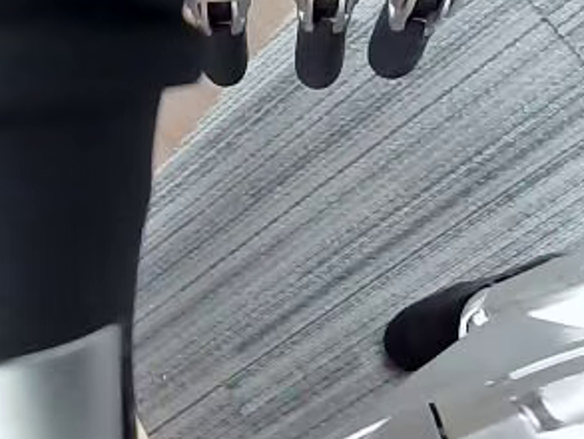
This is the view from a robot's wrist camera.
Looking at this photo, what's the depth of pixel x=284, y=434? Answer in meters. Return JSON.
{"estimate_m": 0.639}

Work out how far pixel x=323, y=28 is from the camera's viewpoint. Answer in meters. Return JSON.
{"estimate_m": 0.180}

How much deeper does pixel x=218, y=342 sit in the image than pixel x=461, y=432? Answer in meters. Return JSON.
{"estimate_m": 0.543}

For the log: distance between pixel x=461, y=432 and pixel x=200, y=322? Answer in meters. Return JSON.
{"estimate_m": 0.575}

